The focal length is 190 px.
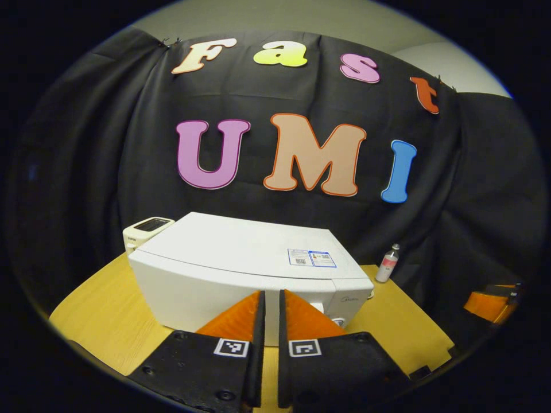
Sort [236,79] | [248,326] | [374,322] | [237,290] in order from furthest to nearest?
[236,79]
[374,322]
[237,290]
[248,326]

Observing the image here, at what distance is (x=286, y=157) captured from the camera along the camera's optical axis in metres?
0.602

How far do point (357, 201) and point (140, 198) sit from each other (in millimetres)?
905

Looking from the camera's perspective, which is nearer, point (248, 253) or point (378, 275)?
point (248, 253)

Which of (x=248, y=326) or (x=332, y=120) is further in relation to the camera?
(x=332, y=120)

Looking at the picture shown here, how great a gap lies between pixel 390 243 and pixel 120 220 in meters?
1.255

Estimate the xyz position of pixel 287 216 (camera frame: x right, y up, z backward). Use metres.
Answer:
(0.045, -0.041, -0.659)

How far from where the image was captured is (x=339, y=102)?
56.6 centimetres

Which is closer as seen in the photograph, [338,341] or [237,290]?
[338,341]

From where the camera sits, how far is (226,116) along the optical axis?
1.928ft

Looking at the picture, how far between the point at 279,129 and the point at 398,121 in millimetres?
521

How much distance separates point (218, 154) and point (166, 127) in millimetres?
307

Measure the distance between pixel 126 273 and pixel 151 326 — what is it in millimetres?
268

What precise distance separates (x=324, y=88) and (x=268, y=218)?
618 millimetres

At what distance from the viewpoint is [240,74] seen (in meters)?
0.542

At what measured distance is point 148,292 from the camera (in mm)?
232

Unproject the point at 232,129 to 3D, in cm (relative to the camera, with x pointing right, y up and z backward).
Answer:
(-15.5, 31.4, -59.5)

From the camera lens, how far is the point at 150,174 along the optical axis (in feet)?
2.121

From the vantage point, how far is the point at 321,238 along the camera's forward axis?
407 mm

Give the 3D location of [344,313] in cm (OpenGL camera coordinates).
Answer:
(11.5, -20.0, -23.9)

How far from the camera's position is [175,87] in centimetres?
56.4

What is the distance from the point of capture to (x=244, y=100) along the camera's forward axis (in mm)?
567

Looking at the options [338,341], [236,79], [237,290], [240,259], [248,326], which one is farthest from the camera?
[236,79]
